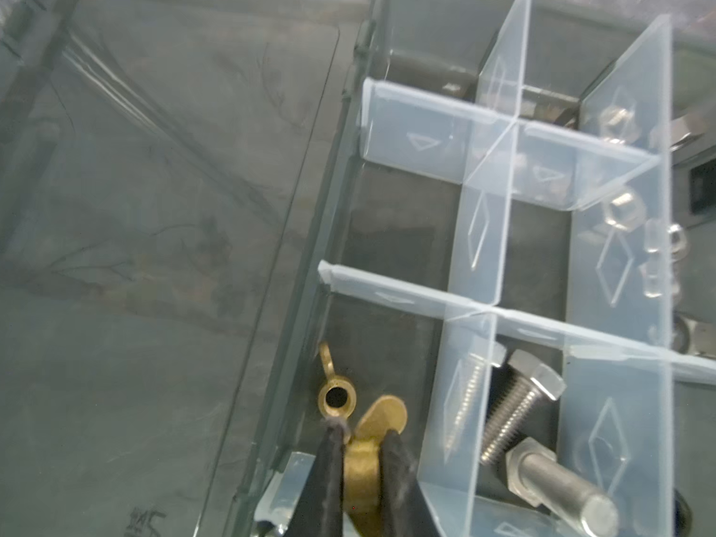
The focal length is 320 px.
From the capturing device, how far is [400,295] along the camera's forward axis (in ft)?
0.392

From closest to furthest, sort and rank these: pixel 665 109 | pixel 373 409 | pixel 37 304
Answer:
pixel 373 409 → pixel 665 109 → pixel 37 304

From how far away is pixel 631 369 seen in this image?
0.119 metres

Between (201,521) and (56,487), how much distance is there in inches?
2.52

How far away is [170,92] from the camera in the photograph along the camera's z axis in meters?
0.176

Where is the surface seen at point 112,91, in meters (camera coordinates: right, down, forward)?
(-0.135, -0.091, 0.174)

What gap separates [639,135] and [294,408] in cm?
19.1

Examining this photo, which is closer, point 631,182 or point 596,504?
point 596,504

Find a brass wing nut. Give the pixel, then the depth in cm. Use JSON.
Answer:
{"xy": [362, 474], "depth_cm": 7.7}

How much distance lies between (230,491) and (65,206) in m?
0.154

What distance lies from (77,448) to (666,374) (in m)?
0.236

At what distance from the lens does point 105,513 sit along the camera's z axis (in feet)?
0.459

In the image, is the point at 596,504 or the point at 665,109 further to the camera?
the point at 665,109

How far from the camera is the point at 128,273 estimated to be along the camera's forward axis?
0.158 m

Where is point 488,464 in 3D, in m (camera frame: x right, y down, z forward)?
(0.058, 0.081, 0.142)

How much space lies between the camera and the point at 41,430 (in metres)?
0.144

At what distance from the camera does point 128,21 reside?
18.1 centimetres

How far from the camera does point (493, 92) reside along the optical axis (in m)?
0.152
